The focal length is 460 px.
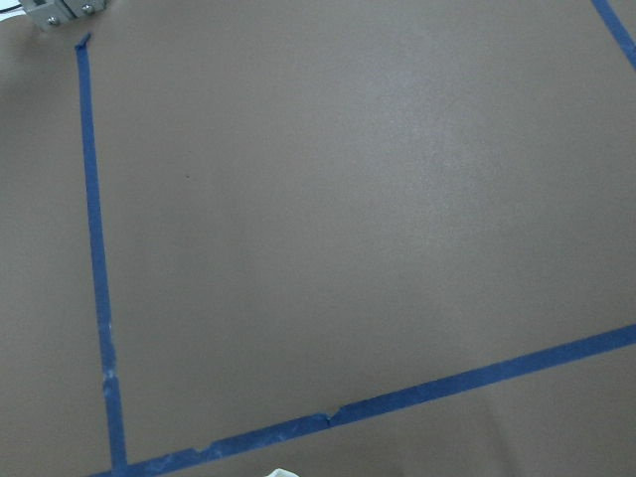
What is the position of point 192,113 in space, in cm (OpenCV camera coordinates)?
(-9.9, -9.6, 35.7)

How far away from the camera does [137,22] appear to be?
399 mm

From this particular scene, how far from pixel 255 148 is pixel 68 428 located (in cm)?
22.2

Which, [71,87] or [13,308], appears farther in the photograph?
[71,87]

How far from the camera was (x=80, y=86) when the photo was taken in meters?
0.384

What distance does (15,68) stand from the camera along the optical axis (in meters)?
0.403

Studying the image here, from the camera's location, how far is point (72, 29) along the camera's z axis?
40.7 cm

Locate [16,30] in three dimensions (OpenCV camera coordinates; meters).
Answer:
(-0.278, -0.190, 0.419)

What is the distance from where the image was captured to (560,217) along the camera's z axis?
0.286 metres

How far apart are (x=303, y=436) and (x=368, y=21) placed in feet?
0.999

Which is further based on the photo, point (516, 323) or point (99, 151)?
point (99, 151)

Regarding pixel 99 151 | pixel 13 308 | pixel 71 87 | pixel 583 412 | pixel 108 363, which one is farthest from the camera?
pixel 71 87

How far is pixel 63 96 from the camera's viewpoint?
383 mm

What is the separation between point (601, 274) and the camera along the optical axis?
27.0cm

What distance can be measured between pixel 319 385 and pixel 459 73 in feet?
0.780

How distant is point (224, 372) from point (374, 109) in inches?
8.17

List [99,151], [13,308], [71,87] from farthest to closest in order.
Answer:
[71,87]
[99,151]
[13,308]

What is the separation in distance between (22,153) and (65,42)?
11.1 centimetres

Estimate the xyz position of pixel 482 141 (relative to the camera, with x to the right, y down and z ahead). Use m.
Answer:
(0.111, -0.065, 0.311)

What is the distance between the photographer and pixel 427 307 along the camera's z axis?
0.280m

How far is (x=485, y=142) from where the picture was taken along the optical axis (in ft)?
1.020

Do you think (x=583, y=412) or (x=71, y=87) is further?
(x=71, y=87)

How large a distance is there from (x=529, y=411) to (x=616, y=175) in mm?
158
